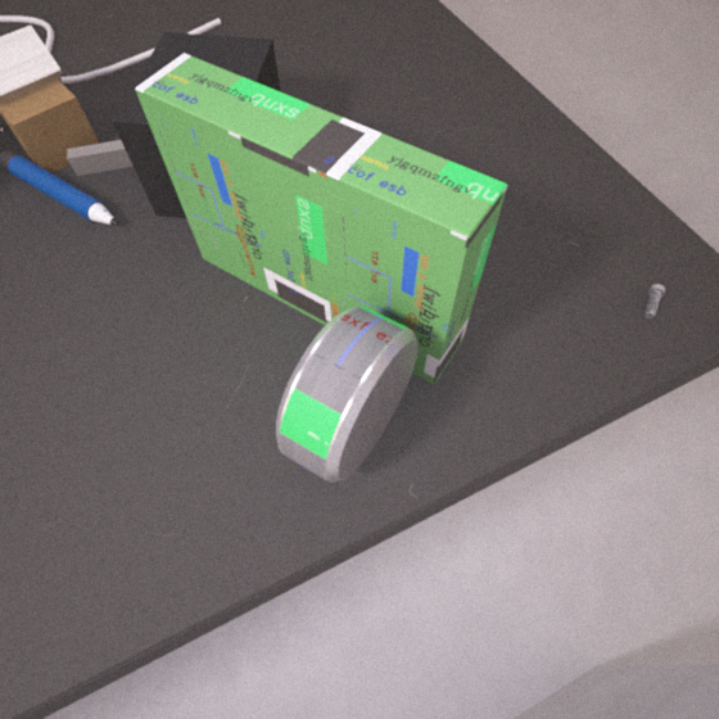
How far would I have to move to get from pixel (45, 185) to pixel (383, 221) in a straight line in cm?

29.5 centimeters

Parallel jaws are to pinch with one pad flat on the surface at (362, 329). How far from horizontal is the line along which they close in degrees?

70 degrees

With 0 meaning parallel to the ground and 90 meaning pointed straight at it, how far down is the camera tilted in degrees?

60 degrees

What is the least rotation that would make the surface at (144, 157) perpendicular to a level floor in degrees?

0 degrees

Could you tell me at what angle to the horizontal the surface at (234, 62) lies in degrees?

0 degrees

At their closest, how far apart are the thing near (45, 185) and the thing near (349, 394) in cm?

20.5 centimeters

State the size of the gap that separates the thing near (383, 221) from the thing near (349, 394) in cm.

0.6 centimeters

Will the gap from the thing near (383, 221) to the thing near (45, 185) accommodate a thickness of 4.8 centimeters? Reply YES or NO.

YES

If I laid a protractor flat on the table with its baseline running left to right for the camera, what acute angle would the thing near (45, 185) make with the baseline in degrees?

34 degrees

